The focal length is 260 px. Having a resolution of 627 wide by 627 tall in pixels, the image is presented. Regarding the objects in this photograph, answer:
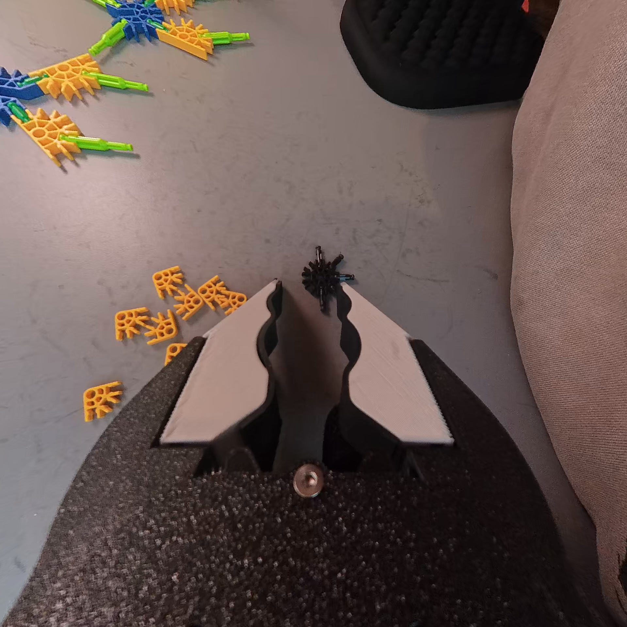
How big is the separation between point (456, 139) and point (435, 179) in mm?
49

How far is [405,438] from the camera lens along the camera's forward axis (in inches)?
2.51

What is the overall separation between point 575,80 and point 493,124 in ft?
0.299

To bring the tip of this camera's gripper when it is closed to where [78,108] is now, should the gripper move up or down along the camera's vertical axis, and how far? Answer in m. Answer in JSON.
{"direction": "up", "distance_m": 0.115}

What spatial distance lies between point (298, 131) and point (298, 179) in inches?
1.66

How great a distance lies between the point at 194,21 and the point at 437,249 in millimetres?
253

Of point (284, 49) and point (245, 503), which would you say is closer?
point (245, 503)

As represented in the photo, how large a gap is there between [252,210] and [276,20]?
0.603ft

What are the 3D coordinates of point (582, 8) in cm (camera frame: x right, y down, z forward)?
(15.1, -17.2, 14.8)

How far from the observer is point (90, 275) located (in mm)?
141

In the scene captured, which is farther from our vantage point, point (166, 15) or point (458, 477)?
point (166, 15)

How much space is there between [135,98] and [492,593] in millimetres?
272

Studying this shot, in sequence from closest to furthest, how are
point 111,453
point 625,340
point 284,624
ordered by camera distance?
point 284,624 → point 111,453 → point 625,340

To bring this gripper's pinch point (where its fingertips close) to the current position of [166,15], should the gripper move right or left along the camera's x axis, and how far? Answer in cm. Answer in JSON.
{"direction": "left", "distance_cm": 11.2}

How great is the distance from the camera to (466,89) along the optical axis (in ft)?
0.695

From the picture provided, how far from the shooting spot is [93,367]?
12.9cm

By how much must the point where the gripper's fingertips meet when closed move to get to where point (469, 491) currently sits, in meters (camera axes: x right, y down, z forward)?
(0.032, 0.051, -0.098)

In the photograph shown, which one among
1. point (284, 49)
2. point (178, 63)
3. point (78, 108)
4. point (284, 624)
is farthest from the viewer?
point (284, 49)

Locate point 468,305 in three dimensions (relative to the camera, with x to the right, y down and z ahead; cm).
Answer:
(10.1, -0.5, 17.2)

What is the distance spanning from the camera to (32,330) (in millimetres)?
129

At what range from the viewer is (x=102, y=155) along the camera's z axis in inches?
6.32

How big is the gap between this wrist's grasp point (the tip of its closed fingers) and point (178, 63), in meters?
0.195

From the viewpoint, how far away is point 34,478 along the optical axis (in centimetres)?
11.4

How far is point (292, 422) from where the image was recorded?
137 mm

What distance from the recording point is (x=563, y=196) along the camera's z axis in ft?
0.468

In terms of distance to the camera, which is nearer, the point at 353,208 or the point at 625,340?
the point at 625,340

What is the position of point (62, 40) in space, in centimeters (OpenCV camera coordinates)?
(-17.0, -18.5, 17.8)
